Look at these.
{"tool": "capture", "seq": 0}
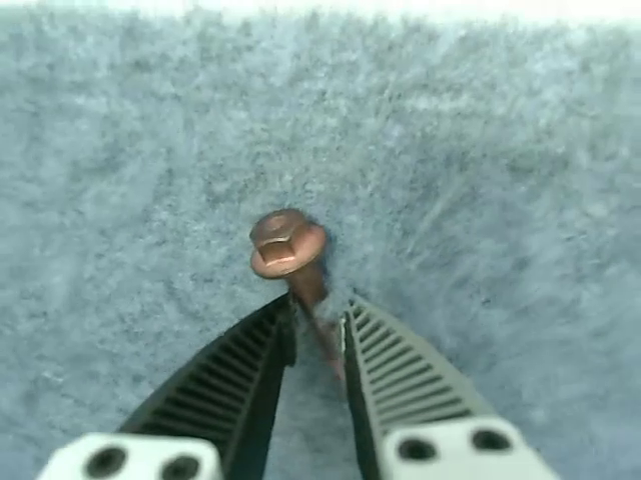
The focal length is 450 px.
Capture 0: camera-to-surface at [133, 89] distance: 10.3 cm
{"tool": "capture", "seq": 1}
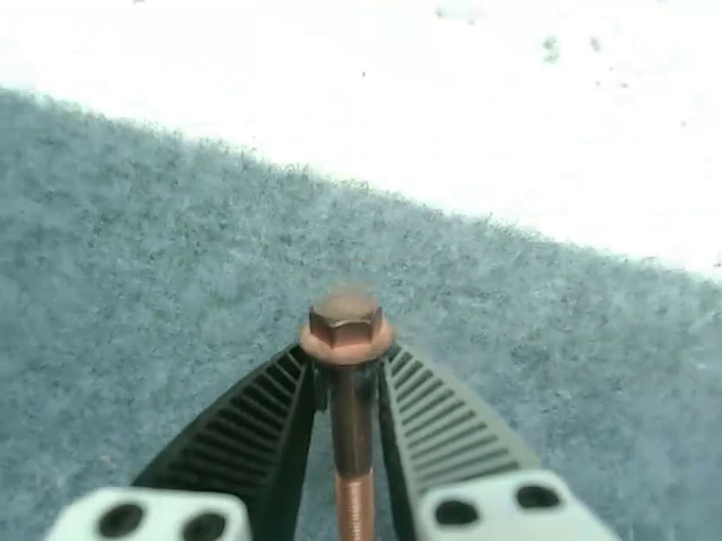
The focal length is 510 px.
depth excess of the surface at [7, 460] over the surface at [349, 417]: 7.2 cm
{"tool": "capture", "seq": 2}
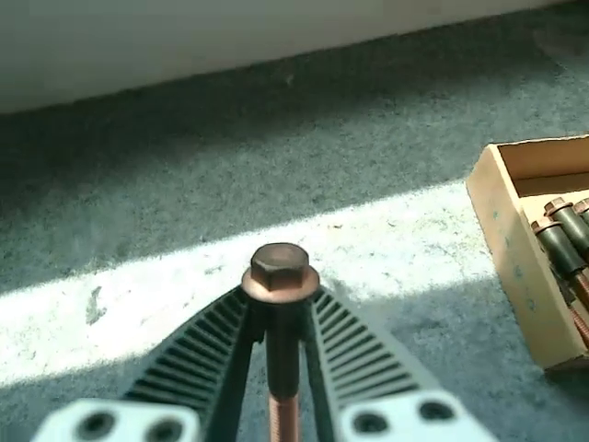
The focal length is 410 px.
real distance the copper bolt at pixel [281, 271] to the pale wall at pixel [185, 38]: 34.9 cm
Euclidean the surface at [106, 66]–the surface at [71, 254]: 18.5 cm
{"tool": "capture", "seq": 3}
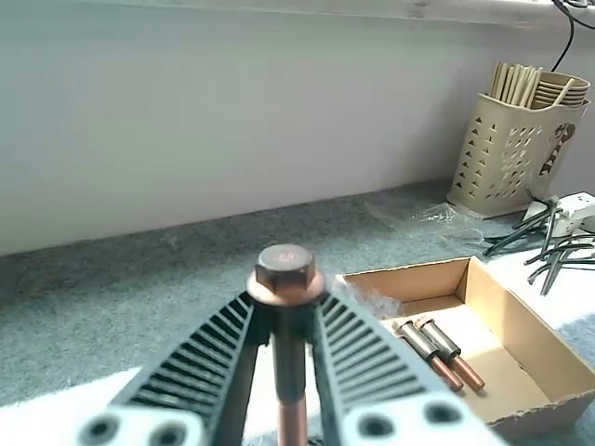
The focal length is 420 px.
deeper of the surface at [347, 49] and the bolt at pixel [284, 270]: the surface at [347, 49]
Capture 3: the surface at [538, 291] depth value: 46.2 cm
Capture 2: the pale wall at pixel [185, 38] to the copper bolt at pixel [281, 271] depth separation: 28.0 cm
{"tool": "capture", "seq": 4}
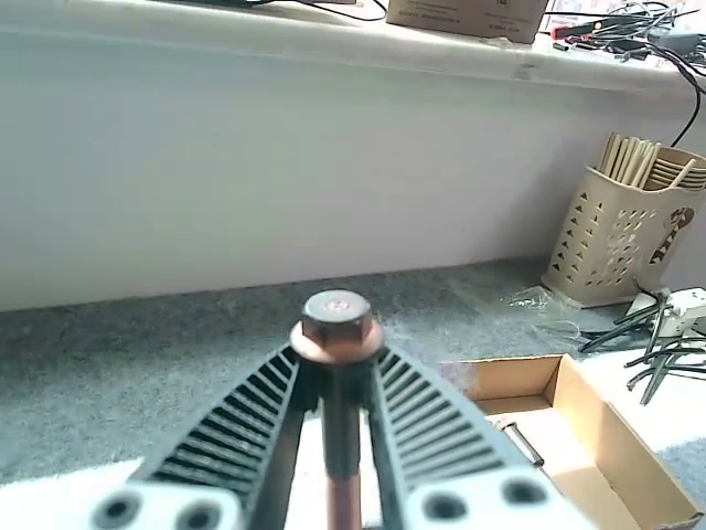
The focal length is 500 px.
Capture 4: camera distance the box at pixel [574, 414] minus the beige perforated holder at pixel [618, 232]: -13.9 cm
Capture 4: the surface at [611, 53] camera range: 62.2 cm
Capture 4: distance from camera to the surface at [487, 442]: 8.9 cm
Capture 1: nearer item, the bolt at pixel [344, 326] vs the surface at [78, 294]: the bolt at pixel [344, 326]
